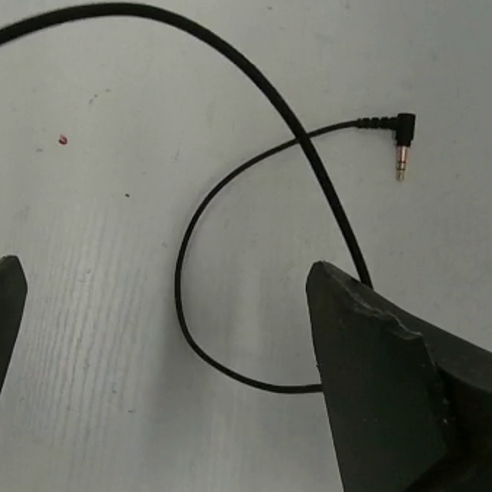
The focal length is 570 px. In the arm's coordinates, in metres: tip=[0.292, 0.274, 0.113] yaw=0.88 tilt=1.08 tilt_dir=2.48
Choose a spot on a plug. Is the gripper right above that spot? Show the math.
Plug: pixel (399, 146)
Where the gripper would land: (185, 293)
Error right in the image ≈ 0.091 m
Error up in the image ≈ 0.062 m
Image right, in the arm's axes = (cos(yaw), sin(yaw)) = (cos(0.88), sin(0.88)) = (0.637, 0.771)
Image up, in the arm's axes = (-sin(yaw), cos(yaw)) = (-0.771, 0.637)
Move = error right × image right + error up × image up = 0.091 × (0.637, 0.771) + 0.062 × (-0.771, 0.637) = (0.010, 0.110) m
Goal = tip + move = (0.292, 0.274) + (0.010, 0.110) = (0.302, 0.384) m
Distance to move = √(0.010² + 0.110²) = 0.110 m
Lined up (within 0.02 m)? 0.110 ≥ 0.02, so no
